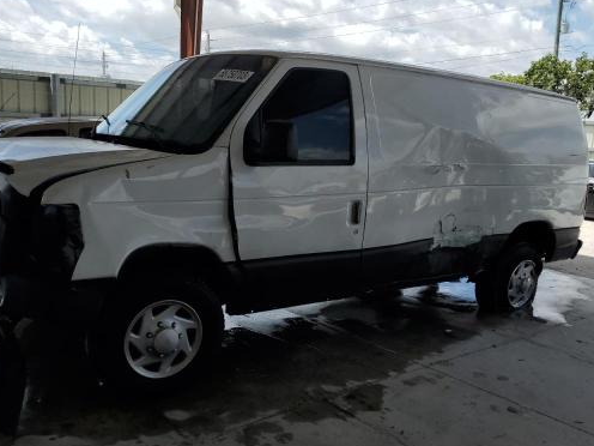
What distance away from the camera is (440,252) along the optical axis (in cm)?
502

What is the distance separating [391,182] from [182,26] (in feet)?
36.9

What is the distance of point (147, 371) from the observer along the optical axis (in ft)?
11.6

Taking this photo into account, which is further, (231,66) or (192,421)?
(231,66)

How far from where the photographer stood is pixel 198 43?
1412 centimetres

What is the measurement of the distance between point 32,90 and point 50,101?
2.18 feet

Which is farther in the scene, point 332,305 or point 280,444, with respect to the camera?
point 332,305

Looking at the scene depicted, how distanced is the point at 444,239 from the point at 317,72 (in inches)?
73.7

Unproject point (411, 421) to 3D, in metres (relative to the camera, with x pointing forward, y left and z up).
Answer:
(3.53, -0.69, -1.20)

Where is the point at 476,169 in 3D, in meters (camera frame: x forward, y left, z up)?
(5.14, -1.54, 0.46)

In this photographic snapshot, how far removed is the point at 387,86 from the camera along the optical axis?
4462 millimetres

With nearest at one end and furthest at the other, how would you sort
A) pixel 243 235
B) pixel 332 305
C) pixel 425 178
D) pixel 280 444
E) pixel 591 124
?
pixel 280 444 → pixel 243 235 → pixel 425 178 → pixel 332 305 → pixel 591 124

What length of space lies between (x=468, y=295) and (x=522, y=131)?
1995 millimetres

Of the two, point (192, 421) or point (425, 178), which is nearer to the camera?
point (192, 421)

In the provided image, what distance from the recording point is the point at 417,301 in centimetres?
628

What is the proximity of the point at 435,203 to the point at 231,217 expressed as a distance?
193 centimetres

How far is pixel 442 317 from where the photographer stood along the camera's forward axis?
578 centimetres

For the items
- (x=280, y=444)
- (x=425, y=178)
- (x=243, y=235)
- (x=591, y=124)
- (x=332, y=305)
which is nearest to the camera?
(x=280, y=444)

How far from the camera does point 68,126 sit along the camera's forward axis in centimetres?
727

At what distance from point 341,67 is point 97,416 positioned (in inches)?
110

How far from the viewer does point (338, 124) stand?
416 centimetres

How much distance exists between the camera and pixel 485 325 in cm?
557

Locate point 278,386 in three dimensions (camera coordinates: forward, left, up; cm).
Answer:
(389, 13, -110)
